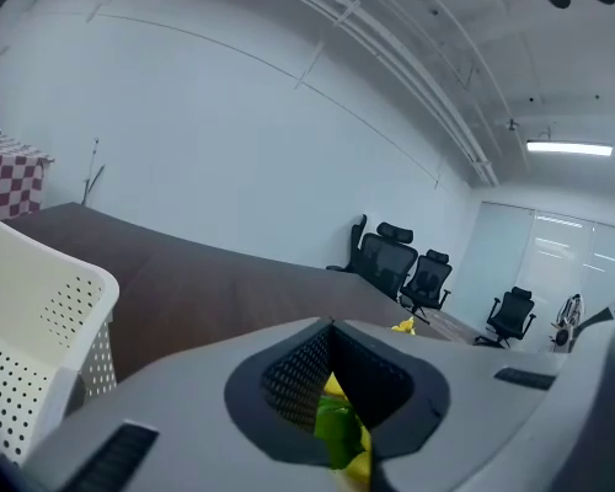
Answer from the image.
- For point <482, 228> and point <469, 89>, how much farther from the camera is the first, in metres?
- 1.13 metres
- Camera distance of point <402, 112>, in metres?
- 1.73 metres
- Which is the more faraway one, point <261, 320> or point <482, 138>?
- point <482, 138>
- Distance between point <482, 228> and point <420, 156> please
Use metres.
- 1.87 metres
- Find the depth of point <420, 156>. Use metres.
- 2.01 metres
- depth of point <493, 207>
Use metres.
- 2.24 metres
